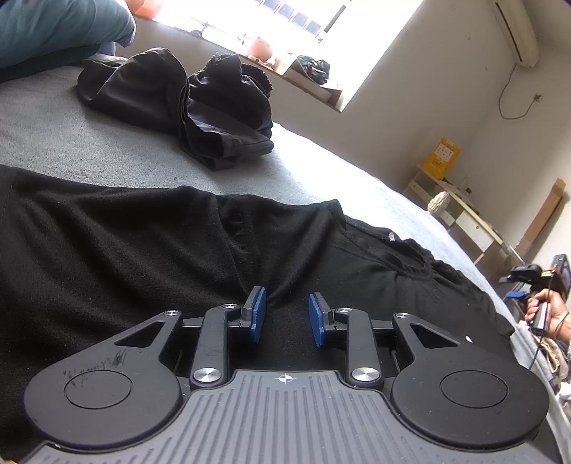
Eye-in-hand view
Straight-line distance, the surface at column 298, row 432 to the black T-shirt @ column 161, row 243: 125 mm.
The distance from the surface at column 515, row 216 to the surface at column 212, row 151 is 1973 mm.
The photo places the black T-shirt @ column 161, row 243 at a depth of 140 mm.
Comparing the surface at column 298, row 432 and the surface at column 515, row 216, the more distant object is the surface at column 515, row 216.
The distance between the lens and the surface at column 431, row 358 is 66 mm.
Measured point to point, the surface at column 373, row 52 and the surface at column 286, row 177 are 1361 mm apart.
